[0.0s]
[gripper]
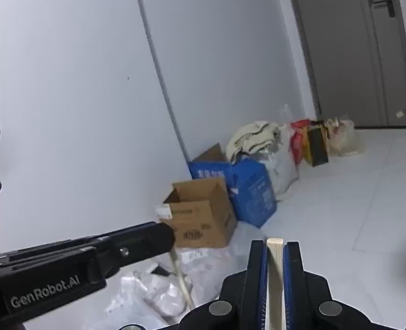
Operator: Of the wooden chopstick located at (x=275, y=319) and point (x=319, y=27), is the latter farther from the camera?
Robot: Yes
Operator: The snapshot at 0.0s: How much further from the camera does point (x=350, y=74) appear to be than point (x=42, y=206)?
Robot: 1.12 meters
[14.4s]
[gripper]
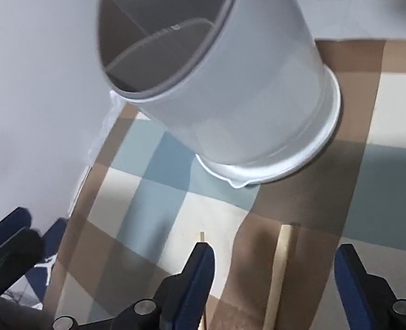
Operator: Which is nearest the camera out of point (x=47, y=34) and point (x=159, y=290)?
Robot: Point (x=159, y=290)
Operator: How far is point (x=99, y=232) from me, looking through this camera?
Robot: 0.28 meters
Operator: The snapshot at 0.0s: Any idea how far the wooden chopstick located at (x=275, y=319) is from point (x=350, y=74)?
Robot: 2.33 meters
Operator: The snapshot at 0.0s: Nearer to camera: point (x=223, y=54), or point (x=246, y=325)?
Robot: Point (x=246, y=325)
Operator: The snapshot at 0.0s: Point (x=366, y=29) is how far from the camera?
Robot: 1.75 meters
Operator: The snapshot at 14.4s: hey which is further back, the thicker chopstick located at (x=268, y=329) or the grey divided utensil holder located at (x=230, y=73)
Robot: The thicker chopstick
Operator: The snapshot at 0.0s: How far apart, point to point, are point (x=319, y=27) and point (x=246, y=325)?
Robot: 2.40 meters
